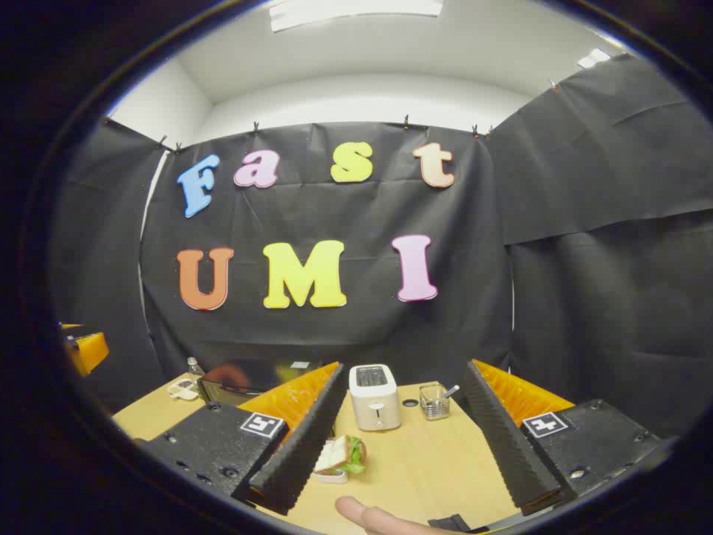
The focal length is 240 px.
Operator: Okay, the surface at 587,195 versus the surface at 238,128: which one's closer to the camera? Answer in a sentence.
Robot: That would be the surface at 587,195.
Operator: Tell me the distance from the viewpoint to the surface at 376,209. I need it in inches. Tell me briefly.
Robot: About 39.7 in from the camera.
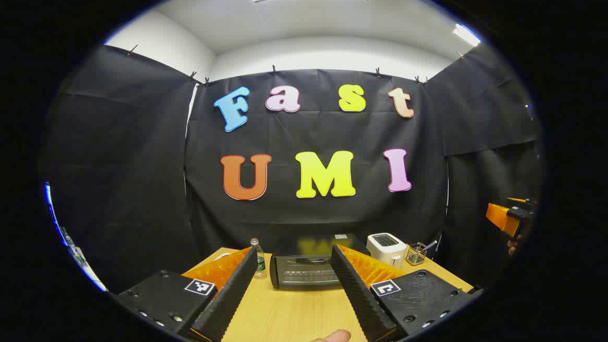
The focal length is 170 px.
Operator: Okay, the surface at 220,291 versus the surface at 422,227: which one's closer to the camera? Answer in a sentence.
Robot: That would be the surface at 220,291.
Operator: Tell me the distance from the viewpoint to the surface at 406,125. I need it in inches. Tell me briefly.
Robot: About 34.1 in from the camera.
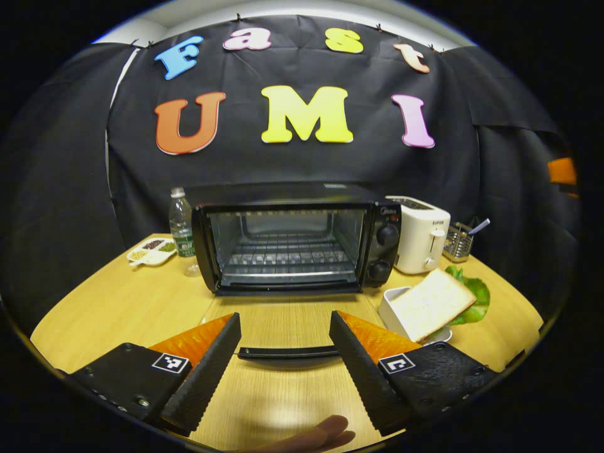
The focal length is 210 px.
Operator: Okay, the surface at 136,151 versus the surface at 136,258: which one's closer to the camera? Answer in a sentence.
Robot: That would be the surface at 136,258.
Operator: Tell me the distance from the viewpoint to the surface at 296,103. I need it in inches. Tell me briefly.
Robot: About 23.9 in from the camera.
